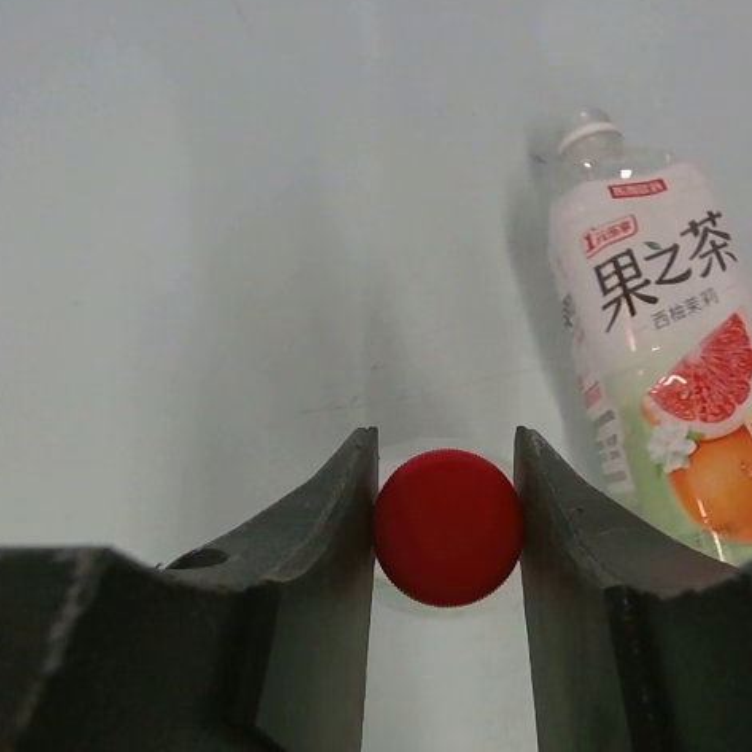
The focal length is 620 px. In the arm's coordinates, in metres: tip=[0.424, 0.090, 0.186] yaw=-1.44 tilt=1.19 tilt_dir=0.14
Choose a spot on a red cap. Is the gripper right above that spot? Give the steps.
Red cap: pixel (449, 506)
Going straight down, the gripper lands at: (462, 509)
Offset right in the picture ≈ 0.001 m
Offset up in the picture ≈ -0.016 m
Picture right, in the arm's axes = (cos(yaw), sin(yaw)) = (cos(-1.44), sin(-1.44)) = (0.130, -0.991)
Picture up, in the arm's axes = (-sin(yaw), cos(yaw)) = (0.991, 0.130)
Move = offset right * picture right + offset up * picture up = 0.001 * (0.130, -0.991) + (-0.016) * (0.991, 0.130) = (-0.016, -0.003) m
Goal = tip + move = (0.424, 0.090) + (-0.016, -0.003) = (0.408, 0.087) m
Distance to move = sqrt((-0.016)^2 + (-0.003)^2) = 0.016 m
Lined up (within 0.02 m)? 0.016 < 0.02, so yes
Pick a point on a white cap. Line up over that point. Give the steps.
White cap: pixel (593, 120)
Going straight down, the gripper lands at: (462, 509)
Offset right in the picture ≈ 0.066 m
Offset up in the picture ≈ 0.180 m
Picture right, in the arm's axes = (cos(yaw), sin(yaw)) = (cos(-1.44), sin(-1.44)) = (0.130, -0.991)
Picture up, in the arm's axes = (-sin(yaw), cos(yaw)) = (0.991, 0.130)
Move = offset right * picture right + offset up * picture up = 0.066 * (0.130, -0.991) + 0.180 * (0.991, 0.130) = (0.187, -0.042) m
Goal = tip + move = (0.424, 0.090) + (0.187, -0.042) = (0.611, 0.048) m
Distance to move = sqrt(0.187^2 + (-0.042)^2) = 0.192 m
Already lined up (within 0.02 m)? 0.192 >= 0.02, so no
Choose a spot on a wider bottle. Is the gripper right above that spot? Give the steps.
Wider bottle: pixel (706, 445)
Going straight down, the gripper lands at: (462, 509)
Offset right in the picture ≈ 0.094 m
Offset up in the picture ≈ 0.016 m
Picture right, in the arm's axes = (cos(yaw), sin(yaw)) = (cos(-1.44), sin(-1.44)) = (0.130, -0.991)
Picture up, in the arm's axes = (-sin(yaw), cos(yaw)) = (0.991, 0.130)
Move = offset right * picture right + offset up * picture up = 0.094 * (0.130, -0.991) + 0.016 * (0.991, 0.130) = (0.028, -0.091) m
Goal = tip + move = (0.424, 0.090) + (0.028, -0.091) = (0.452, -0.001) m
Distance to move = sqrt(0.028^2 + (-0.091)^2) = 0.095 m
Lined up (within 0.02 m)? 0.095 >= 0.02, so no
